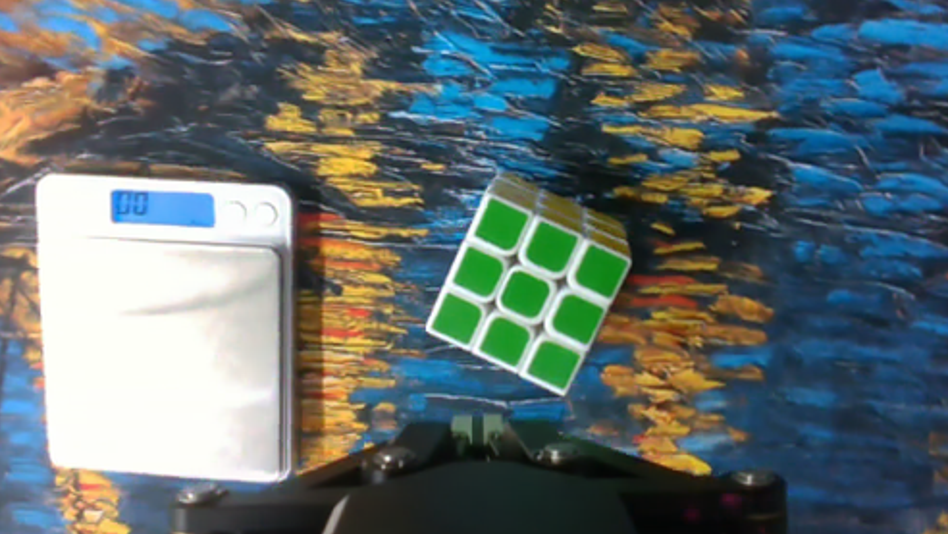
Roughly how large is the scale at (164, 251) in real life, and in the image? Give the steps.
Actual span ≈ 12.5 cm
Edge pixels: (165, 181), (168, 476)
Apparent span = √((168 − 165)² + (476 − 181)²) = 295 px
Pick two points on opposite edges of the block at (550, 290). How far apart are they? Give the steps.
Actual span ≈ 5.5 cm
Edge pixels: (459, 247), (605, 316)
Apparent span = √((605 − 459)² + (316 − 247)²) = 161 px
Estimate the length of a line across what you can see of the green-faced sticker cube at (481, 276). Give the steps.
Actual span ≈ 1.6 cm
Edge pixels: (456, 264), (497, 285)
Apparent span = √((497 − 456)² + (285 − 264)²) = 46 px
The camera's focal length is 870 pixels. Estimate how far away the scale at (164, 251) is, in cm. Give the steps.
Distance = focal length × actual span ÷ apparent span = 870 × 12.5 ÷ 295 = 36.9 cm
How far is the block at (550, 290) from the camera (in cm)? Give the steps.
Distance = focal length × actual span ÷ apparent span = 870 × 5.5 ÷ 161 = 29.7 cm
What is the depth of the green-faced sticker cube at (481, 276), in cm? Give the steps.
Distance = focal length × actual span ÷ apparent span = 870 × 1.6 ÷ 46 = 30.3 cm
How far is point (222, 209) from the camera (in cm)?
35.0
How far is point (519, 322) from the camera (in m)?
0.30
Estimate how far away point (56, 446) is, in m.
0.37
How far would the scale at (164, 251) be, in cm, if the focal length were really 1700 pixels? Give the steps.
Distance = focal length × actual span ÷ apparent span = 1700 × 12.5 ÷ 295 = 72.0 cm
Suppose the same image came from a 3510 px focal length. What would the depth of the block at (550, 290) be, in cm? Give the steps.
Distance = focal length × actual span ÷ apparent span = 3510 × 5.5 ÷ 161 = 119.9 cm
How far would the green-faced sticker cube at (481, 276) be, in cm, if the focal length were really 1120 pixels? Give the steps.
Distance = focal length × actual span ÷ apparent span = 1120 × 1.6 ÷ 46 = 39.0 cm
